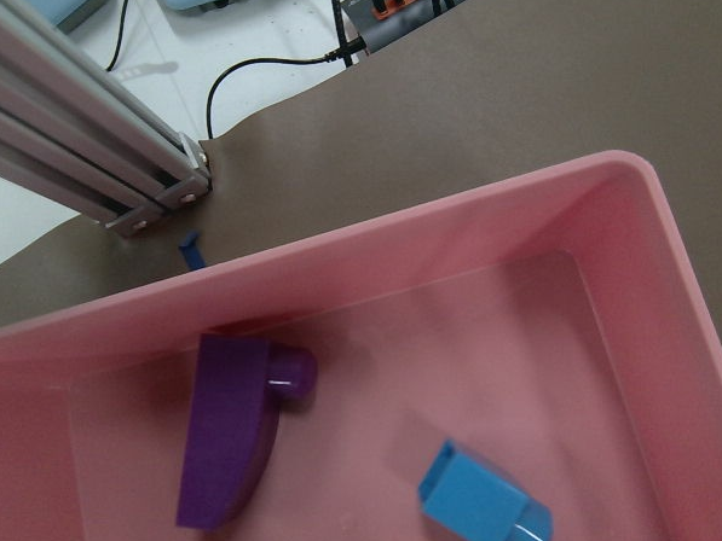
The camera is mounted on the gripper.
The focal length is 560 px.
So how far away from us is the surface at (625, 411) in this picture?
Around 278 mm.
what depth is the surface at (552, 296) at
Around 295 mm.
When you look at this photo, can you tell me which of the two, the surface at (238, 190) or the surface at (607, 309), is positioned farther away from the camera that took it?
The surface at (238, 190).
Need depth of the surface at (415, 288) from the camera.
Around 309 mm.
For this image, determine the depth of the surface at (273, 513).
Around 298 mm.
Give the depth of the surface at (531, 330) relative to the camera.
Around 293 mm.
